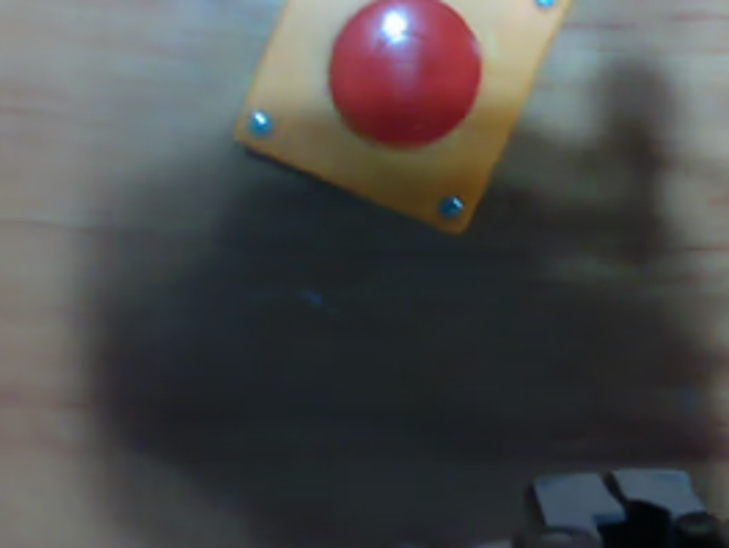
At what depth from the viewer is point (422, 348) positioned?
428 millimetres

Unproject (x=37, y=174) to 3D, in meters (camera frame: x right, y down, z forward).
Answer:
(-0.106, -0.032, 0.406)

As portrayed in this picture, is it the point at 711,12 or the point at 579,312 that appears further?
the point at 579,312

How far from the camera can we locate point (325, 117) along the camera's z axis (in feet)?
1.109

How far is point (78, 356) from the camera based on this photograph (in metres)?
0.423

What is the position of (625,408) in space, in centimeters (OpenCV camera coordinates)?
(9.2, 4.7, 43.7)

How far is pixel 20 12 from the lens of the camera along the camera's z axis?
391 millimetres

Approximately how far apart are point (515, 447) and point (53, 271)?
0.170 metres

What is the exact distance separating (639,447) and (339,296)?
120mm

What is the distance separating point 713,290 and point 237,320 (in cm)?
16.4

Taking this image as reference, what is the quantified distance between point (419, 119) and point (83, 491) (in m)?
0.196

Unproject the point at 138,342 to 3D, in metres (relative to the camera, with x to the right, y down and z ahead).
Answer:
(-0.076, 0.023, 0.423)

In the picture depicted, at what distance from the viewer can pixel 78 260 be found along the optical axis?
16.30 inches

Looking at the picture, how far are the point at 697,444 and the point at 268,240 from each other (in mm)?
168

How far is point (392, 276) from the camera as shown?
1.381 ft

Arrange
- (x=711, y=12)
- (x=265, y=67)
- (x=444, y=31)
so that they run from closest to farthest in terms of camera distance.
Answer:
(x=444, y=31) → (x=265, y=67) → (x=711, y=12)

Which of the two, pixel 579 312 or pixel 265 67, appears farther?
pixel 579 312

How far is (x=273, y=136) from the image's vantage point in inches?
13.49

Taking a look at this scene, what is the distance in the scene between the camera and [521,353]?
1.412 ft

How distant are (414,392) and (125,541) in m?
0.113

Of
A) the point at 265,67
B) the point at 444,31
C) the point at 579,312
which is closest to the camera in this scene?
the point at 444,31

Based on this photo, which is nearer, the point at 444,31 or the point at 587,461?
the point at 444,31

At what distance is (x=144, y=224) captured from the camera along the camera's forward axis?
412mm
